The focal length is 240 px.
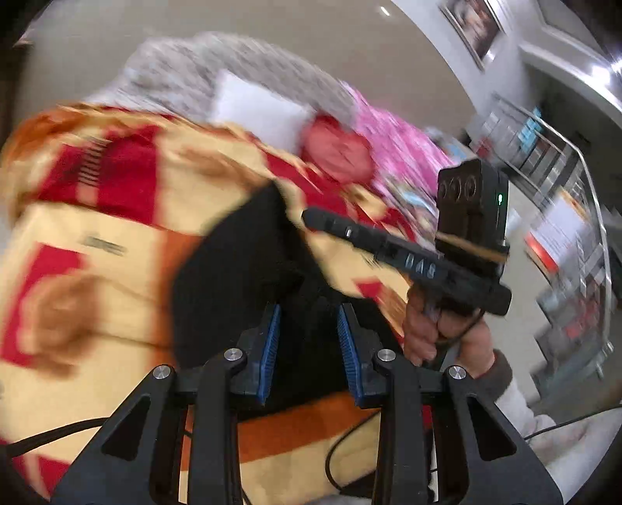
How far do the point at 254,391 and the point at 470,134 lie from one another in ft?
9.832

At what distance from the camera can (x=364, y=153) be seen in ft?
3.525

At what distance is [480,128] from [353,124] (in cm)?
198.9

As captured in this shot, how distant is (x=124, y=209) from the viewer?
262 millimetres

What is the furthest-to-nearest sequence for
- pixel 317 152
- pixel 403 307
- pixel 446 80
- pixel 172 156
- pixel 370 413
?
1. pixel 446 80
2. pixel 317 152
3. pixel 403 307
4. pixel 172 156
5. pixel 370 413

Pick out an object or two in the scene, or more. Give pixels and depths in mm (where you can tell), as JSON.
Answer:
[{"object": "black pants", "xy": [233, 280]}, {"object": "white pillow", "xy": [256, 113], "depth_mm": 753}, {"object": "grey flowered cover", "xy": [240, 66], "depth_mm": 714}]

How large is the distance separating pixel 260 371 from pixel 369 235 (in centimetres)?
9.9

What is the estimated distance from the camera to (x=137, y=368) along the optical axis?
16.0cm

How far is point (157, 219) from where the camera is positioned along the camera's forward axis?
0.945 ft

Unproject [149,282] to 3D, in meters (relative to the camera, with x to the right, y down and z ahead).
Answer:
(-0.181, 0.032, 0.230)

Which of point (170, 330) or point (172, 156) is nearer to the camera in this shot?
point (170, 330)

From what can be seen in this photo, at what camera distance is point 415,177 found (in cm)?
118.5

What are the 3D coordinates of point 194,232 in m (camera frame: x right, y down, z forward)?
(-0.164, -0.031, 0.316)

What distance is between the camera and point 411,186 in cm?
110.1

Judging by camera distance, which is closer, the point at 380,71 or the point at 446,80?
the point at 380,71

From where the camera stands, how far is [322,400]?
241mm

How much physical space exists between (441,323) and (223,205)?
336 mm

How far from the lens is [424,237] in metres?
0.977
